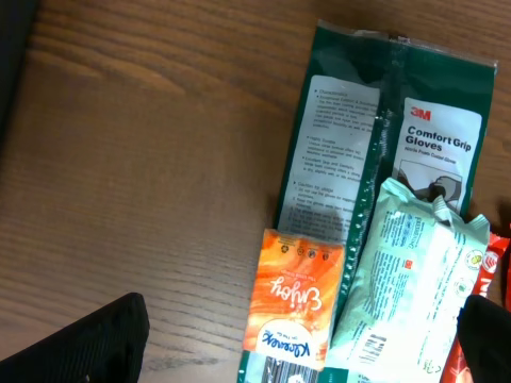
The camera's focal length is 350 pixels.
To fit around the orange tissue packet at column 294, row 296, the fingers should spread 50 mm.
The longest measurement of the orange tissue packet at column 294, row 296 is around 74 mm.
